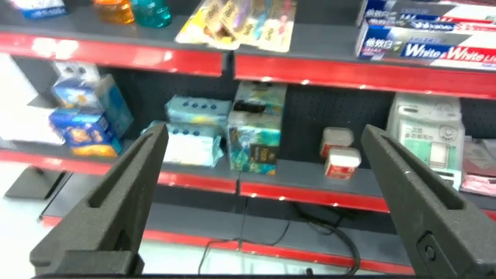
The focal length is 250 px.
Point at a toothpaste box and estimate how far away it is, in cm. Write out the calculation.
Pixel: (439, 43)
Endpoints: (425, 64), (428, 21)
Apparent size = √((428 − 425)² + (64 − 21)²) = 43 px
Actual size ≈ 6.6 cm
Depth = focal length × actual size ÷ apparent size = 250 × 6.6 ÷ 43 = 38.4 cm
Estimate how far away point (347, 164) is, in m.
0.70
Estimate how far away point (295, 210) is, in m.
1.04
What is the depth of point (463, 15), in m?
0.46
